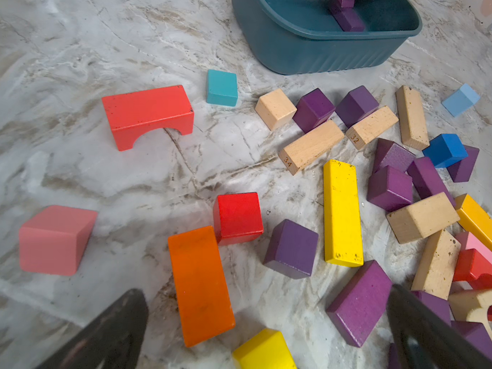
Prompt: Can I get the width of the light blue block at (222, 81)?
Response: 28 millimeters

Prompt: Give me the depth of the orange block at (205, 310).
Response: 139 millimeters

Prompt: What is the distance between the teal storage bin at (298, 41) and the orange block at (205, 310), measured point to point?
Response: 224 millimeters

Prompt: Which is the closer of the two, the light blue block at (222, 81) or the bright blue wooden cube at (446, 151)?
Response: the light blue block

